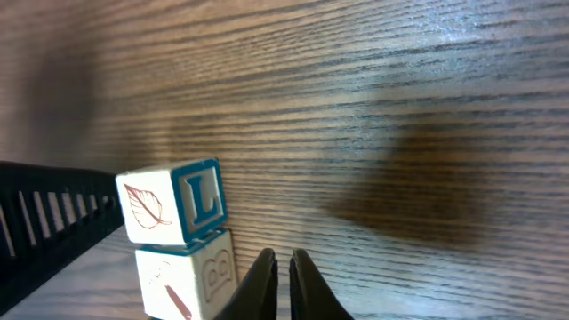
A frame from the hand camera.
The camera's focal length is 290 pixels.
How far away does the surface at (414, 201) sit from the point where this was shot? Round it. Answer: It's 4 in away.
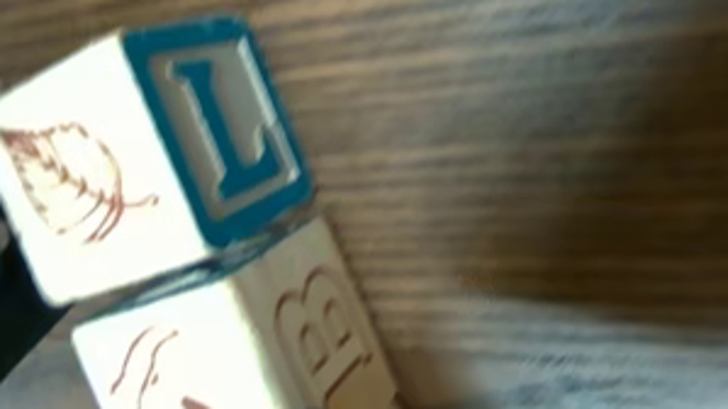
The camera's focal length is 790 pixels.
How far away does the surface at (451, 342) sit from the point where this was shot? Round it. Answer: It's 5 in away.
